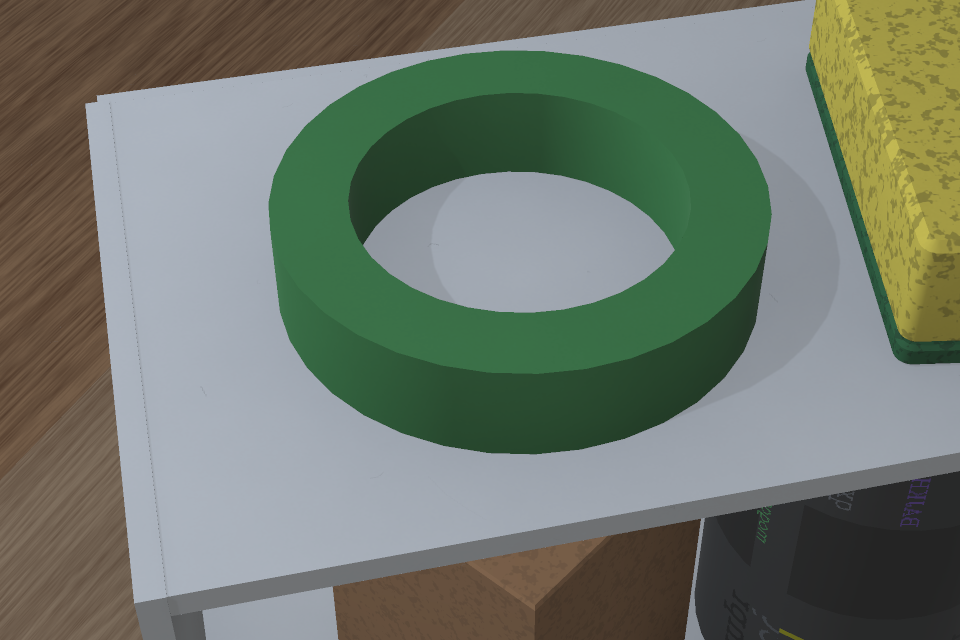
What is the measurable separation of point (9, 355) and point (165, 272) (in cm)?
114.4

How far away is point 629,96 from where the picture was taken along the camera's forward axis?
1.313 ft

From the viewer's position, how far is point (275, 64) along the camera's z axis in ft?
5.898

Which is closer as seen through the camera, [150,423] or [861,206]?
[150,423]

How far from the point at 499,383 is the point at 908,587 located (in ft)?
0.534

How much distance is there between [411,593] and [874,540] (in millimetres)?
123

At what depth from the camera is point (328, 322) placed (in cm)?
34.8

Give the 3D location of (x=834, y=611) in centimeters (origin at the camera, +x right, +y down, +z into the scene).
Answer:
(9.6, 7.9, 45.4)

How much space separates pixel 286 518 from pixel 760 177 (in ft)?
0.429

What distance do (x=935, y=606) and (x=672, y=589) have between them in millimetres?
74

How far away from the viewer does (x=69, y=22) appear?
1.857 meters

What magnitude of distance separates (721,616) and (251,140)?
0.196m

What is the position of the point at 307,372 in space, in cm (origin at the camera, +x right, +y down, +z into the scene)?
(-3.8, 1.1, 36.8)

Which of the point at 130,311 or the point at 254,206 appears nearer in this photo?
the point at 130,311

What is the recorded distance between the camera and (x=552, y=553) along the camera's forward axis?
42.4 cm

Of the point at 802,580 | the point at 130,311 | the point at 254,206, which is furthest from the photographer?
the point at 802,580

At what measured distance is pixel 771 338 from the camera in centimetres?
37.5

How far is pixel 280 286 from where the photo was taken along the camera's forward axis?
36.9cm

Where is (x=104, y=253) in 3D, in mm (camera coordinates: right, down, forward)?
(-88, -16, 396)

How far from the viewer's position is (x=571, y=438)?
0.349 metres

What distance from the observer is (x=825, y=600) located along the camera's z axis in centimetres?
45.2

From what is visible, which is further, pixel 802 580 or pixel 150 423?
pixel 802 580

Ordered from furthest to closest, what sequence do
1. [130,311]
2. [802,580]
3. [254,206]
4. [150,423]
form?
[802,580], [254,206], [130,311], [150,423]
